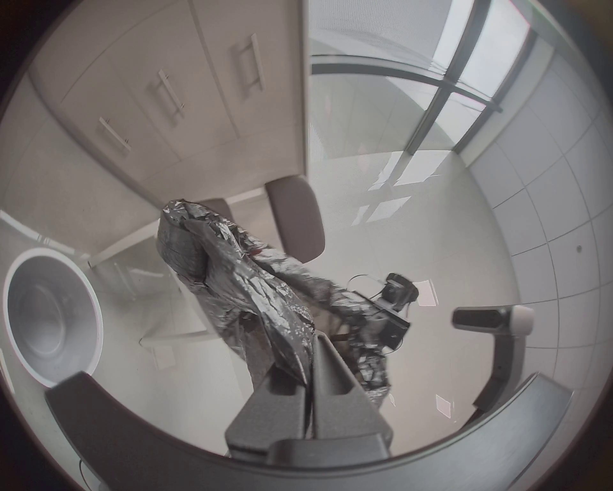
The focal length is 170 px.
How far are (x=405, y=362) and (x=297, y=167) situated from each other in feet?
4.616

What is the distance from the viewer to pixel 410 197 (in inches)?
50.82

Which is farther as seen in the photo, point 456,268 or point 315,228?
point 456,268

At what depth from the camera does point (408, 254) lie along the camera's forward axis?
1143 millimetres

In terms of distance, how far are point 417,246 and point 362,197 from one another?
601 millimetres

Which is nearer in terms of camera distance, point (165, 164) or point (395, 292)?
point (395, 292)

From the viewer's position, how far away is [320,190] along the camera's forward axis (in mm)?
1313

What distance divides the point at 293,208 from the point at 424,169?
5.214 ft

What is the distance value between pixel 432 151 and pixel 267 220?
2.005 m

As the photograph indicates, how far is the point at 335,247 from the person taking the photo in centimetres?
117.4

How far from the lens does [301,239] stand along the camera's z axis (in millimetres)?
721

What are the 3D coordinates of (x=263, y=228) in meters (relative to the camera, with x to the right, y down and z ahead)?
(-0.300, -0.121, 1.149)

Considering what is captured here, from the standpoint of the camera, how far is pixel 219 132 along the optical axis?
0.422m

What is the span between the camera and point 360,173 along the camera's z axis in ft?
4.468

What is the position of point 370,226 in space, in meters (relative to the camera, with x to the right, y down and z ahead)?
(0.496, -0.148, 1.216)

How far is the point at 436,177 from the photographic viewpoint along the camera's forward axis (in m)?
1.361

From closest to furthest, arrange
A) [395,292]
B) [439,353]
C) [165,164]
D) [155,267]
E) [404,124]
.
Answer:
[395,292], [165,164], [155,267], [439,353], [404,124]

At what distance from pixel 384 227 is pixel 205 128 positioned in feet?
4.099

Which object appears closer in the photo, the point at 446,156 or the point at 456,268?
the point at 456,268

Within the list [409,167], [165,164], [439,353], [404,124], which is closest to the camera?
[165,164]

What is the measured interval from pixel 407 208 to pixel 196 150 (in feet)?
4.850

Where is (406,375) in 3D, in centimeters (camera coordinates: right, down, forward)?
(72.4, 93.4, 87.8)

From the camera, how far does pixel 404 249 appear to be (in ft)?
3.785
